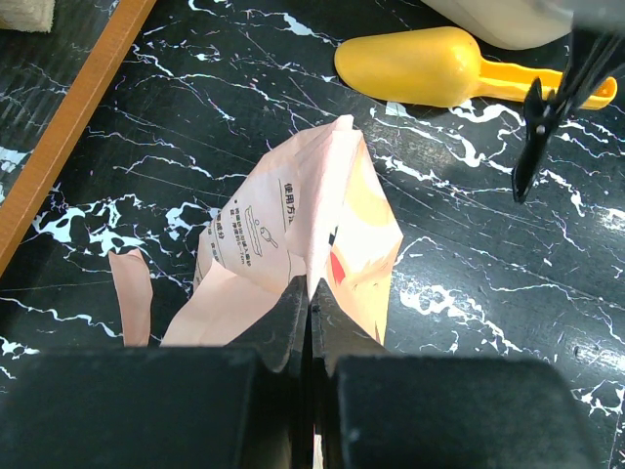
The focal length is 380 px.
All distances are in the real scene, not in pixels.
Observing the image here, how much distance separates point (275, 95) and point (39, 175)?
18.3 cm

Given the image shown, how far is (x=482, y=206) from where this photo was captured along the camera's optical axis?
12.54 inches

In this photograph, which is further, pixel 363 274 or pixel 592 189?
pixel 592 189

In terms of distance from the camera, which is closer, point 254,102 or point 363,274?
point 363,274

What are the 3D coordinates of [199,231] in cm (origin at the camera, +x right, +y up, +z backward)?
(-8.8, 0.5, -29.2)

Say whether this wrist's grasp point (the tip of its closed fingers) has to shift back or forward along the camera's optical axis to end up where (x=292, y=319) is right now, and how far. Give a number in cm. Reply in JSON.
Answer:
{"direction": "back", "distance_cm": 5.2}

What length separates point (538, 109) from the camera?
212mm

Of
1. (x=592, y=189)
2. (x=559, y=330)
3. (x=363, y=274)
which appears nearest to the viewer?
(x=363, y=274)

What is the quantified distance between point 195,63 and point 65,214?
0.515 ft

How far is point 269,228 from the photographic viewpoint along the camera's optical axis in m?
0.180

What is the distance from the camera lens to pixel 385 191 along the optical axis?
31.2cm

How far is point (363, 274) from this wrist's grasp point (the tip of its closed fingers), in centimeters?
5.6

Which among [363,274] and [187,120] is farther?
[187,120]

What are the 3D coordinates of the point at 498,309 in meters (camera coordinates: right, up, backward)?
(0.150, -0.058, -0.308)

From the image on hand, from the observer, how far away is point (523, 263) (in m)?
0.316

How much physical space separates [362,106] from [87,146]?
0.222 meters

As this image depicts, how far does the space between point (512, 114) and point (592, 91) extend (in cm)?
14.9

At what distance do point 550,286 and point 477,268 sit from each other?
0.216ft

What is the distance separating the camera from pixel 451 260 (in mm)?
309

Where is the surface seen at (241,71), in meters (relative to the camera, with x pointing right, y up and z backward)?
(-0.060, 0.137, -0.313)

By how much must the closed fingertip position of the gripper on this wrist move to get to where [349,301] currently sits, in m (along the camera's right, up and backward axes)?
(0.020, -0.013, -0.043)

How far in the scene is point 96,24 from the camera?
12.02 inches

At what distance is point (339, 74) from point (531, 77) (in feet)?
0.528

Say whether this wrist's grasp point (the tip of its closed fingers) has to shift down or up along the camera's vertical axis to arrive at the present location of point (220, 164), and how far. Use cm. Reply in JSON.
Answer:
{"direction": "up", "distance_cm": 7.7}

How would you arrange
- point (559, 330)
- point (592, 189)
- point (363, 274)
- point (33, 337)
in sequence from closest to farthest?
1. point (363, 274)
2. point (33, 337)
3. point (559, 330)
4. point (592, 189)

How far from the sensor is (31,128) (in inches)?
11.38

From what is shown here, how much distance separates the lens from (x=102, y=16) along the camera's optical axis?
307 mm
